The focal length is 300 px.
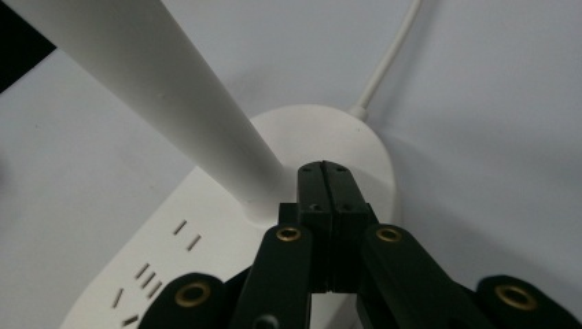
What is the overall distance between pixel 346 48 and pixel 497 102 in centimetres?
10.0

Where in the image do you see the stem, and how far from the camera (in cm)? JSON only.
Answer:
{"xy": [207, 130], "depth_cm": 8.0}

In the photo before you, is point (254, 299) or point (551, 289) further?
point (551, 289)

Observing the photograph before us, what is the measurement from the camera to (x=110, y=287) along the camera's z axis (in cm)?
13.2

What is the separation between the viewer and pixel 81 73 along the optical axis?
1.190 ft

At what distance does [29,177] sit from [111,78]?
0.297m

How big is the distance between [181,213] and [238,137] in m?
0.071

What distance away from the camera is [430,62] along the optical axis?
0.565 ft

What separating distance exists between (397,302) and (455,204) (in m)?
0.090

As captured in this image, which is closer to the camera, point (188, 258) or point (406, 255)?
point (406, 255)

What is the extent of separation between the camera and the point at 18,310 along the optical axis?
0.190 meters

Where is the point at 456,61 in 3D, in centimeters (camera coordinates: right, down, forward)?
(9.3, -5.8, 16.6)

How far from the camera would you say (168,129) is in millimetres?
77

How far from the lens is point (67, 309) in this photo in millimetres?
175

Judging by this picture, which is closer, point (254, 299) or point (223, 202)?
point (254, 299)

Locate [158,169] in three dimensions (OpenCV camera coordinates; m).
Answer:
(-0.094, 0.004, 0.211)

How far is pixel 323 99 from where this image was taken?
0.616 feet

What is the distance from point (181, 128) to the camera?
76 mm
